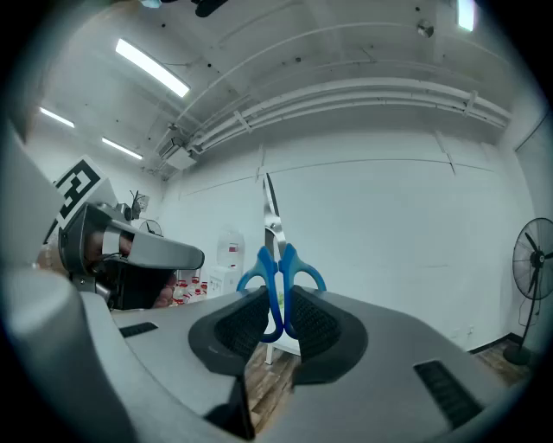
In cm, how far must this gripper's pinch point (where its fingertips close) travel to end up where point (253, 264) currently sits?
157.2

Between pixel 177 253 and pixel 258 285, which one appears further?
pixel 258 285

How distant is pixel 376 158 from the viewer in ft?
3.806

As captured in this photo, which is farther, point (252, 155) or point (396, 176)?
point (252, 155)

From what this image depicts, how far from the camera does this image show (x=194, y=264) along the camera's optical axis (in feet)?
0.424

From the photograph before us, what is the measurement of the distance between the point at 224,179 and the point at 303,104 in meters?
1.745

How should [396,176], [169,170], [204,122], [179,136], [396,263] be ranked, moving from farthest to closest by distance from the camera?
[169,170] > [179,136] > [204,122] > [396,176] > [396,263]

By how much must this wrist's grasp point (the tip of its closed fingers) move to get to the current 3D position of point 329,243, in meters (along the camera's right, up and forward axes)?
(0.506, -0.157, 1.113)

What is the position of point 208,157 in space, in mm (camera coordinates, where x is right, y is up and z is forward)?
(-1685, 1573, 2764)

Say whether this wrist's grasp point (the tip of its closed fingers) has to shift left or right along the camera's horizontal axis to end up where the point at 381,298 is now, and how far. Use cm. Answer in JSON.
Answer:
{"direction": "right", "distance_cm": 91.0}

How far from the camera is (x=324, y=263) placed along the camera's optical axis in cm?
119.8

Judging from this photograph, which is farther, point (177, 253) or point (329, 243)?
point (329, 243)

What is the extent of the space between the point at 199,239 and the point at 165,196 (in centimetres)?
325.5

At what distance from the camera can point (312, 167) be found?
4.885 ft

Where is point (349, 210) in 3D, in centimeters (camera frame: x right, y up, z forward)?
(70.1, 11.2, 119.8)

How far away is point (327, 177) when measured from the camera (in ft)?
4.515

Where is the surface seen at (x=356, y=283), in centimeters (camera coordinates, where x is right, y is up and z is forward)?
(70.2, -55.2, 101.6)

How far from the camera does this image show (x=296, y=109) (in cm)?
133.4

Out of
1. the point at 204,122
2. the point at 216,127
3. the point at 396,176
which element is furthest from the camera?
the point at 204,122

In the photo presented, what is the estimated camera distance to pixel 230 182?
2126mm

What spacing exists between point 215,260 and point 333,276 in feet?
5.533

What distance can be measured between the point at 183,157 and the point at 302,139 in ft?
8.961

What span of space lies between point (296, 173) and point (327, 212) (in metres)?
0.633

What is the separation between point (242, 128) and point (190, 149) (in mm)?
1452

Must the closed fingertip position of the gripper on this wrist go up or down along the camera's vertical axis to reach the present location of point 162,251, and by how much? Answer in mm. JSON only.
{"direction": "up", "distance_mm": 24}

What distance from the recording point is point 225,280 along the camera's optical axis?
1358 millimetres

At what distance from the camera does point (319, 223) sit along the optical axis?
131.2cm
